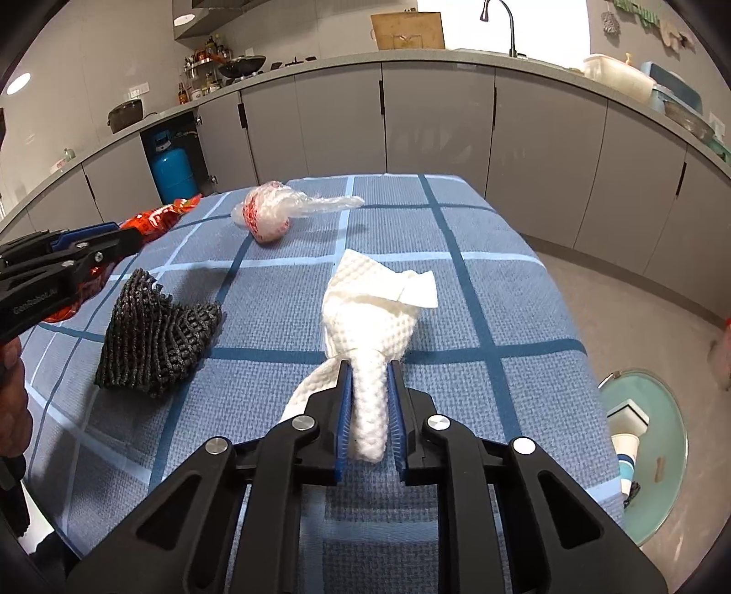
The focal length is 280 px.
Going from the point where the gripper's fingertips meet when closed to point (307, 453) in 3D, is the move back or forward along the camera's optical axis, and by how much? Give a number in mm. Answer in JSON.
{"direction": "back", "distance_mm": 61}

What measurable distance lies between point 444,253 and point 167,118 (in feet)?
6.049

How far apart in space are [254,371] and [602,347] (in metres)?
1.005

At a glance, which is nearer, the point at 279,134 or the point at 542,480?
the point at 542,480

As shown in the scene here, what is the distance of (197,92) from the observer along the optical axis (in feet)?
4.164

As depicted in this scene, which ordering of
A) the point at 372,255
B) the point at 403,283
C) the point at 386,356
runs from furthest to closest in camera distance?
the point at 372,255, the point at 403,283, the point at 386,356

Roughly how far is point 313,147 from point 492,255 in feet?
3.966

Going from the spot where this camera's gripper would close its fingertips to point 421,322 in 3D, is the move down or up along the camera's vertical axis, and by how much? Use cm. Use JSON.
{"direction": "up", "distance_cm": 2.2}

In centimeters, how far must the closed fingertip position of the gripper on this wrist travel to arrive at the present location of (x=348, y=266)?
5.7

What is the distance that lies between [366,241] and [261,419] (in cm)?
18.3

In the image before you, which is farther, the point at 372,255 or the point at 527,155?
the point at 527,155

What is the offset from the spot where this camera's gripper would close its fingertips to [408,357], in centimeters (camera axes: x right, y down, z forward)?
(2.5, -0.1, 4.1)

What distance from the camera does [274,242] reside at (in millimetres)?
278

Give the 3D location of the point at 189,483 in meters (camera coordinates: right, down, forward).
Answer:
(-0.044, 0.046, 0.049)

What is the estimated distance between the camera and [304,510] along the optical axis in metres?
0.107

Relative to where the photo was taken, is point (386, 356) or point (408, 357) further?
point (408, 357)

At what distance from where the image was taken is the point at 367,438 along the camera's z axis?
0.102m

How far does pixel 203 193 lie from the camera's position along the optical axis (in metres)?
1.706

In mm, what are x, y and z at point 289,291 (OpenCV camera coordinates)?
(-62, -7, 223)

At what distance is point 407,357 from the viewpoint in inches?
6.70

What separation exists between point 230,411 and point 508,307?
8.02 inches

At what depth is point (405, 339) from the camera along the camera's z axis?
0.424ft

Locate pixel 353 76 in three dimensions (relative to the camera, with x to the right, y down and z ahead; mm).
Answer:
(-50, -889, 855)

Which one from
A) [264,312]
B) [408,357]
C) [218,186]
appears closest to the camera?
[408,357]

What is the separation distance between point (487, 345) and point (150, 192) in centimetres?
181.0

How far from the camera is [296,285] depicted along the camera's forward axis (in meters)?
0.228

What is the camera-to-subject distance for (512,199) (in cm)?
94.4
